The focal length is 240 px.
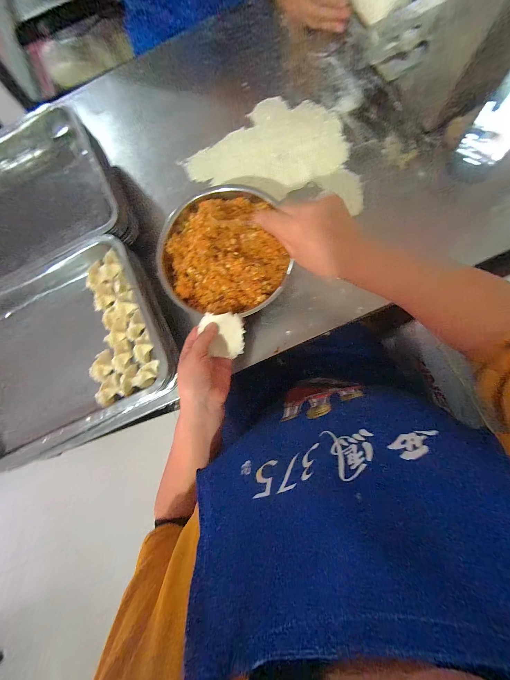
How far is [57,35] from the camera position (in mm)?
912

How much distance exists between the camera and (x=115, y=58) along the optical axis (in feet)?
3.37

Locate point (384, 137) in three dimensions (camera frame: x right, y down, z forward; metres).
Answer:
(0.261, -0.407, 0.493)

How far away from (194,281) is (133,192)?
0.29 metres

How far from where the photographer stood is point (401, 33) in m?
0.38

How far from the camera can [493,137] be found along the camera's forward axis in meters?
0.40

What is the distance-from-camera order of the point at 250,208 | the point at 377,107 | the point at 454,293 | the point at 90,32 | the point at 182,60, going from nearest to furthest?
the point at 454,293
the point at 250,208
the point at 377,107
the point at 182,60
the point at 90,32

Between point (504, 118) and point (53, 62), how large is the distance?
1.48m

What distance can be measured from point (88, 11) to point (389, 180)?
4.419 ft

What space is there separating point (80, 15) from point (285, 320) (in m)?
1.44

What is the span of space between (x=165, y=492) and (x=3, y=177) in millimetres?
730

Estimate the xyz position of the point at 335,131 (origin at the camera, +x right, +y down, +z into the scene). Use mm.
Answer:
(164, -425, 500)

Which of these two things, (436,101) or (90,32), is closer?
(436,101)

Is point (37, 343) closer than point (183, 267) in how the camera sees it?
No

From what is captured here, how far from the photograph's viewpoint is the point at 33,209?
1.886 feet

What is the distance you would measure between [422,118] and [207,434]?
67.1 cm

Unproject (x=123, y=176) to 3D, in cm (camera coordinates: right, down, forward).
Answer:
(-28.3, -35.2, 52.6)

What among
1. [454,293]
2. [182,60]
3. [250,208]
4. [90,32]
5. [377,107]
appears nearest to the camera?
[454,293]

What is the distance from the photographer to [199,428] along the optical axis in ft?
1.08

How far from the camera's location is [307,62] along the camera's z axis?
0.54 meters

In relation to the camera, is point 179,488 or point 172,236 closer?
point 179,488

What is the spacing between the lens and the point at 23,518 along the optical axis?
0.48 m

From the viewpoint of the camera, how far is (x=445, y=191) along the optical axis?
1.549 ft
